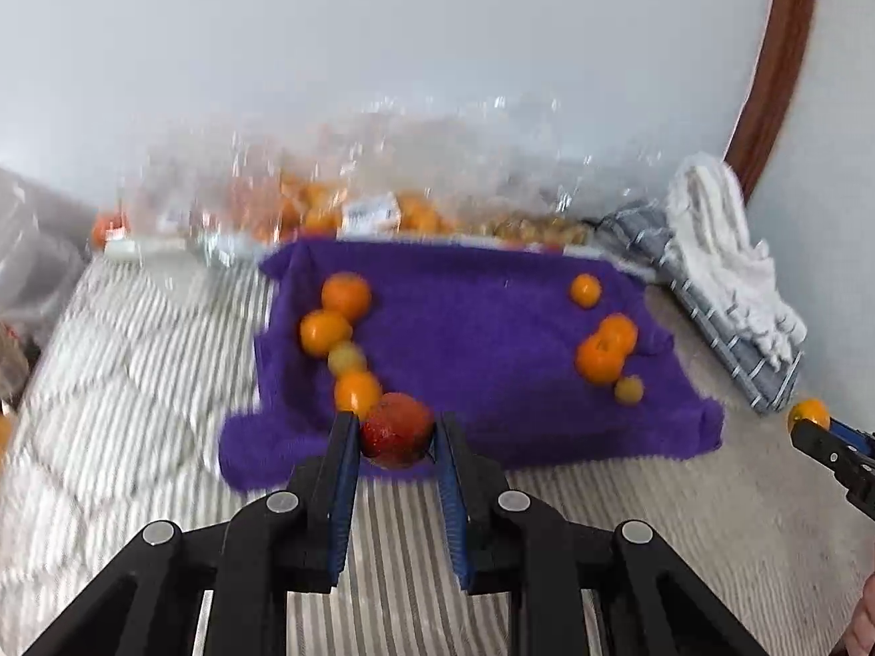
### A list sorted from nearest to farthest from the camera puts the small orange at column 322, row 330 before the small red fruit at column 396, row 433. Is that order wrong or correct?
wrong

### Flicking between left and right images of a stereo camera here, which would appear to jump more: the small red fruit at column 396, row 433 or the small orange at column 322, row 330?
the small red fruit

